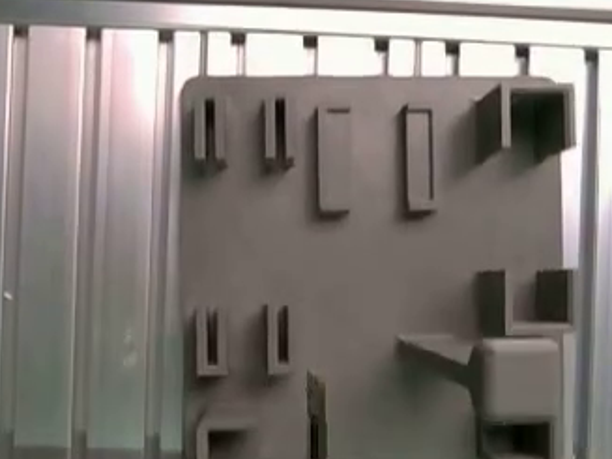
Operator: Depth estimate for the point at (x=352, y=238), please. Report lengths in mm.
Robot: 402 mm
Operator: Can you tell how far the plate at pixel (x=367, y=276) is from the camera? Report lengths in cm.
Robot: 40 cm
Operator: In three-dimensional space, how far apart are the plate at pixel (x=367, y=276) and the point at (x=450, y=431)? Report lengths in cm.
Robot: 10 cm
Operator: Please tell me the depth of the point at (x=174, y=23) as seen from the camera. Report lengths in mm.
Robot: 409 mm
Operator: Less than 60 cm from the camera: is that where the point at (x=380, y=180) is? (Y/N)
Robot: Y
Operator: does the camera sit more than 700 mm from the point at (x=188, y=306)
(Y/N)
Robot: N
